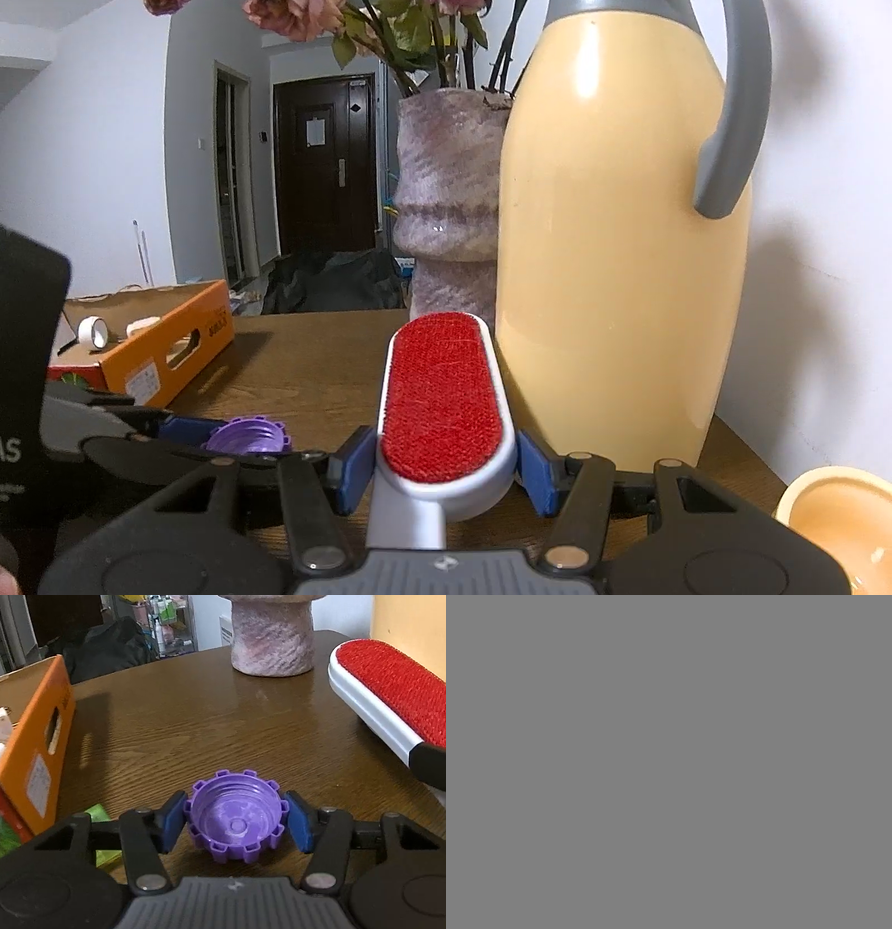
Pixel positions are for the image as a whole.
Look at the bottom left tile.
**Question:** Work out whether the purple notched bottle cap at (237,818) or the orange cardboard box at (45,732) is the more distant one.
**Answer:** orange cardboard box

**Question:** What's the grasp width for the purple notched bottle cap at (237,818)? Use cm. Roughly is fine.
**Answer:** 5

